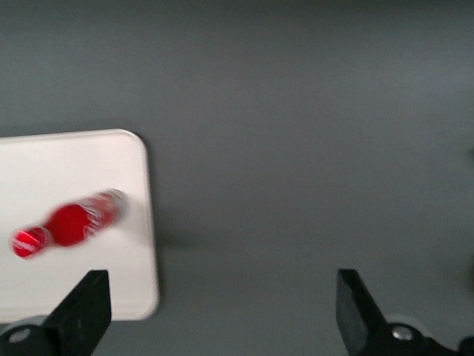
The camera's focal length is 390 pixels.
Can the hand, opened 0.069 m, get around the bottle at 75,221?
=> yes
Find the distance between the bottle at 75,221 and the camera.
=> The bottle at 75,221 sits about 0.399 m away.
